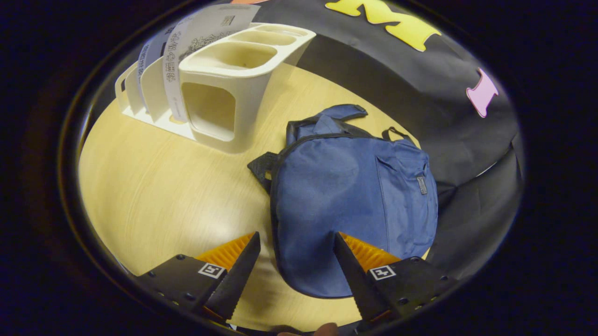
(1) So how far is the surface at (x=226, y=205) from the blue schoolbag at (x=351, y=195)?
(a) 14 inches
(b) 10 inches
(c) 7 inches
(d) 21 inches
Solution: c
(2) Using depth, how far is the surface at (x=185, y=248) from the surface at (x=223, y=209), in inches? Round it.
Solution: 4 inches
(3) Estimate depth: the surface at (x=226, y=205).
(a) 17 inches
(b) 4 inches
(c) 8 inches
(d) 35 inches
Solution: c
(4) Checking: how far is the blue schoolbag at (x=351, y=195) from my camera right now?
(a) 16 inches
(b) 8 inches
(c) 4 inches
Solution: b
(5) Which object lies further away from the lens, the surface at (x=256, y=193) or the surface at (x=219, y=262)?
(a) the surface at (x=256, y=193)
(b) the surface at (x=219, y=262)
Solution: a
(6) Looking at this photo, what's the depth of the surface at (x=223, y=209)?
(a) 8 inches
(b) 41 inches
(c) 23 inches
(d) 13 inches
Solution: a
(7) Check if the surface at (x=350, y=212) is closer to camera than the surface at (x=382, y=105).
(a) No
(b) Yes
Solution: b
